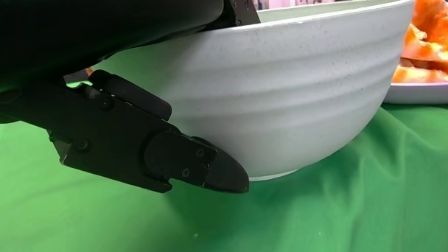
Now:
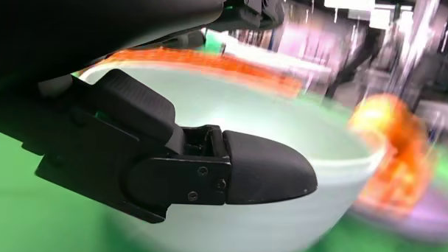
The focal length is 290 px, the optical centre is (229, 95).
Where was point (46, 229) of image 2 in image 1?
[109, 203]
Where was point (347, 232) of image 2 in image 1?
[402, 122]
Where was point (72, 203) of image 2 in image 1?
hidden
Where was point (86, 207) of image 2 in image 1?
hidden
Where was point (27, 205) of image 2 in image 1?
[84, 191]
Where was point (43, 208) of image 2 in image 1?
[99, 189]
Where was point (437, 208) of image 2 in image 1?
out of view
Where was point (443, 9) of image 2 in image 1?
out of view
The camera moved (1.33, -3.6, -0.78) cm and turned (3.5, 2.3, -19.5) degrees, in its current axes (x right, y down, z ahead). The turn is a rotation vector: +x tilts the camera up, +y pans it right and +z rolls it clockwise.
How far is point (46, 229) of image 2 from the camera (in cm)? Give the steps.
In image 1: (109, 203)
Lens distortion: small
With the camera's turn undone = (109, 203) rotated by (-3.5, -2.3, 19.5) degrees = (59, 175)
Parallax in y = 175 - 229 = -54 px
Pixels from centre = 175 - 95 = 80 px
Depth = (focal length · move down - pixels from centre · move ahead) / parallax = (290 · (-3.6) - 80 · (-0.78)) / (-54) = (-1044 - (-62.4)) / (-54) = -981.6 / (-54) = 18.2 cm
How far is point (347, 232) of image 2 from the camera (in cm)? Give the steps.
In image 1: (402, 122)
Lens distortion: small
With the camera's turn undone = (402, 122) rotated by (-3.5, -2.3, 19.5) degrees = (367, 193)
Parallax in y = 193 - 232 = -39 px
Pixels from centre = 193 - 95 = 98 px
Depth = (focal length · move down - pixels from centre · move ahead) / parallax = (290 · (-3.6) - 98 · (-0.78)) / (-39) = (-1044 - (-76.44)) / (-39) = -967.56 / (-39) = 24.8 cm
